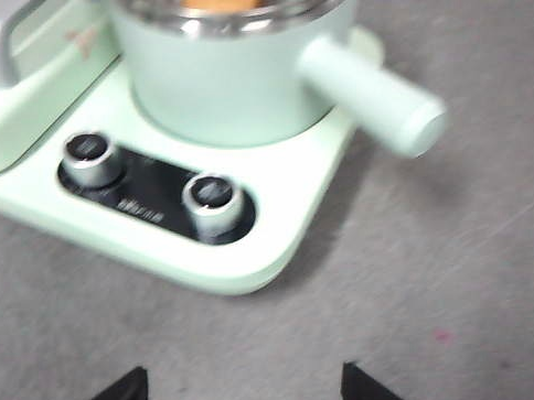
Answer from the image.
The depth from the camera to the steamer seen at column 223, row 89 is 29 cm.
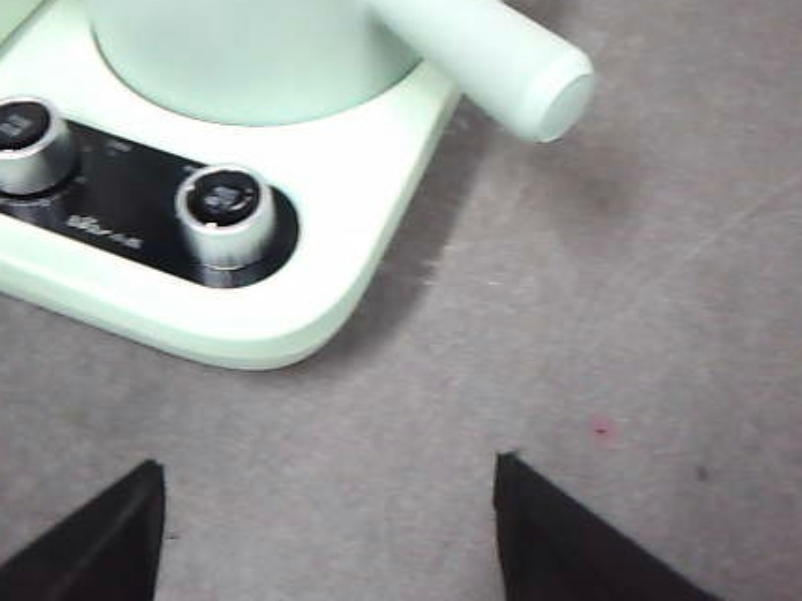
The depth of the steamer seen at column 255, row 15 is 29 cm.
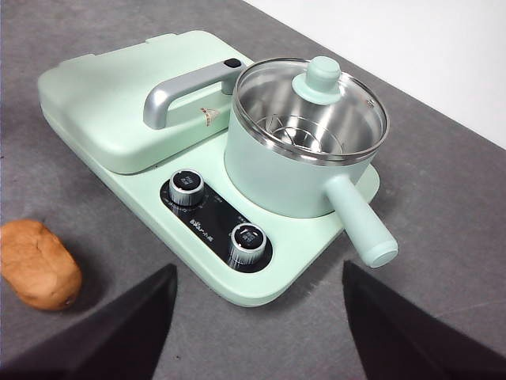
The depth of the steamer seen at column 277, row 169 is 33 cm.
